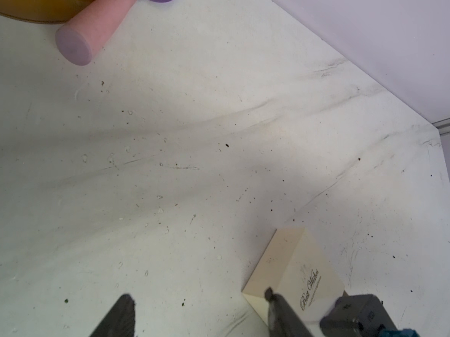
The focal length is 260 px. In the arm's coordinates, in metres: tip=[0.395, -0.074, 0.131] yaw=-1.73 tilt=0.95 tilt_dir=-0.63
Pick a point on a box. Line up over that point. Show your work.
Box: at (292, 269)
Spot straight below the gripper: (121, 285)
Gap right in the picture ≈ 0.141 m
Gap up in the picture ≈ 0.009 m
Picture right, in the arm's axes = (cos(yaw), sin(yaw)) = (cos(-1.73), sin(-1.73)) = (-0.159, -0.987)
Picture up, in the arm's axes = (-sin(yaw), cos(yaw)) = (0.987, -0.159)
Move = gap right × picture right + gap up × picture up = 0.141 × (-0.159, -0.987) + 0.009 × (0.987, -0.159) = (-0.014, -0.141) m
Target = tip + move = (0.395, -0.074) + (-0.014, -0.141) = (0.381, -0.215) m
Distance to move = √((-0.014)² + (-0.141)²) = 0.142 m
Lined up before the move (within 0.02 m)? 0.142 ≥ 0.02, so no
